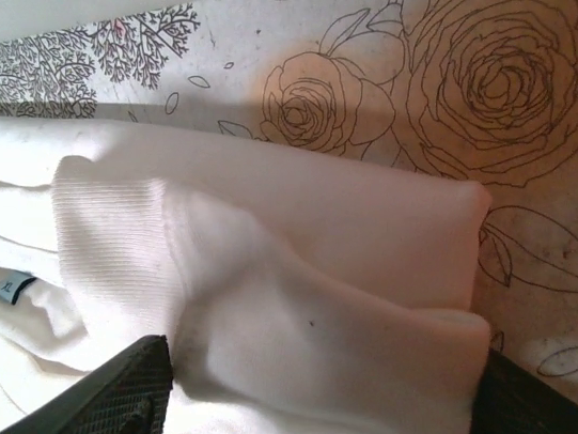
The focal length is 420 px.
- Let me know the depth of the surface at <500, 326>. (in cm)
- Approximately 8.8 cm.
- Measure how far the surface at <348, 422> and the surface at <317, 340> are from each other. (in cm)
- It's about 1.9 cm.
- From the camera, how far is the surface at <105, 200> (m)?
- Depth: 0.095 m.
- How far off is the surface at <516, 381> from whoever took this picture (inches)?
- Around 2.6 in.
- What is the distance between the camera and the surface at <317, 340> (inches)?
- Approximately 3.3 in.
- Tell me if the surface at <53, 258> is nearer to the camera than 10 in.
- yes
